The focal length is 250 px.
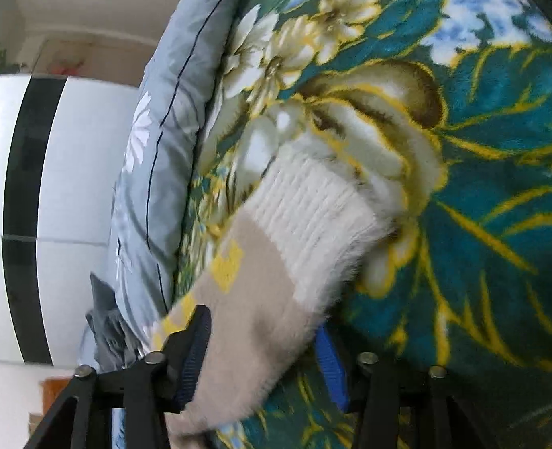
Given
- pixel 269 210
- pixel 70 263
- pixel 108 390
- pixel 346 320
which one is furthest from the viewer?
pixel 70 263

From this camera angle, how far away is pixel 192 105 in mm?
235

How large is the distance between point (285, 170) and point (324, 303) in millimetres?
71

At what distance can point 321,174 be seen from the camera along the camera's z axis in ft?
0.371

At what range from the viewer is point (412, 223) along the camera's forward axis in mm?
85

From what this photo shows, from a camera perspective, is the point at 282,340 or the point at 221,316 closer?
the point at 282,340

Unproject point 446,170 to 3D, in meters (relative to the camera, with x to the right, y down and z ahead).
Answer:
(0.064, -0.022, 0.076)

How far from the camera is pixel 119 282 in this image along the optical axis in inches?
12.48

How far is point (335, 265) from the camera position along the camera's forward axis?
100 millimetres

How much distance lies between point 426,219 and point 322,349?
0.213 ft

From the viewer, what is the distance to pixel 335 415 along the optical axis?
0.311ft

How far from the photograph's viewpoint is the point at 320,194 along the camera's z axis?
11.1 cm

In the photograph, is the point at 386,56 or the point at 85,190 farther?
the point at 85,190

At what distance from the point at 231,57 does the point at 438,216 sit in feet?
0.865

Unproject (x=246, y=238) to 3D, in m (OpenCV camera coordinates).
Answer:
(-0.018, 0.008, 0.146)

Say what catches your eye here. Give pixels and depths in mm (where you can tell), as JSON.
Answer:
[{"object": "grey floral quilt", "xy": [162, 132], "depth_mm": 236}, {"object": "teal floral blanket", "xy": [500, 172]}]

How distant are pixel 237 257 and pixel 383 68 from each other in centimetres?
13.7

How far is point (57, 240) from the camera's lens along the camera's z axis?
42.95 inches
